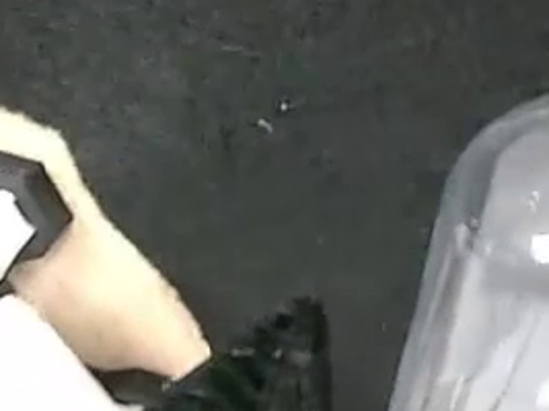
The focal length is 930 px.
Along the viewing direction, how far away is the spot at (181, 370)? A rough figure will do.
20 cm
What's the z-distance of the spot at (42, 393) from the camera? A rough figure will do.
17 cm
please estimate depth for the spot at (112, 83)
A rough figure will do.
16 cm
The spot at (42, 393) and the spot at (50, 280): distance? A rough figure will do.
3 cm
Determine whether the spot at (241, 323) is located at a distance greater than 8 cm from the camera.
Yep
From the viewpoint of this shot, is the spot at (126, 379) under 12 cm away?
Nope
